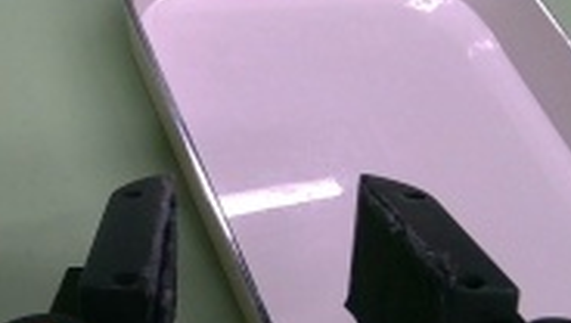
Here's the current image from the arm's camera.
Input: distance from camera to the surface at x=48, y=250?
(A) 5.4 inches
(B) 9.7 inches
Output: A
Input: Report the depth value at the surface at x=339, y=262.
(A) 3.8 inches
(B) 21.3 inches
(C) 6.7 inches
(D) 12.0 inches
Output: C
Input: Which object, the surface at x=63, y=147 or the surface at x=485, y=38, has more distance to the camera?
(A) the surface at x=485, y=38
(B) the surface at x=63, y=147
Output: A
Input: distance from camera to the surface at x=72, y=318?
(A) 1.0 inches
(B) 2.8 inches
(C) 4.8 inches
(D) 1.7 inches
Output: B
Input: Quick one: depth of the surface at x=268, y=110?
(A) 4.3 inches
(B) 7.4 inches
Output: B
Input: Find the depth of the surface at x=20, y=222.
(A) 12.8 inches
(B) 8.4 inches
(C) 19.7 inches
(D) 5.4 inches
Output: D
